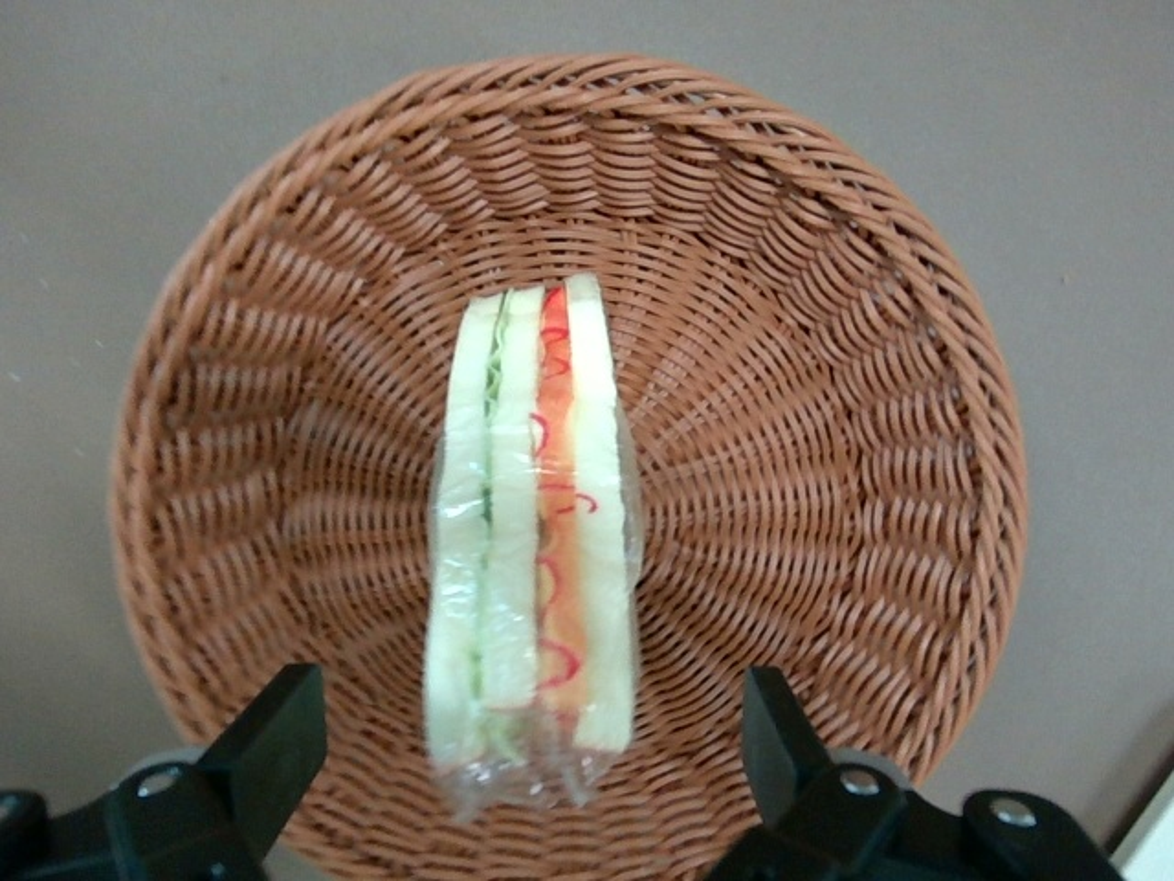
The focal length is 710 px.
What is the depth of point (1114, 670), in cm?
29.4
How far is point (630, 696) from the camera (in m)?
0.164
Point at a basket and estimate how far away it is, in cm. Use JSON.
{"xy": [817, 390], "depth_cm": 26.2}
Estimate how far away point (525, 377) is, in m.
0.203
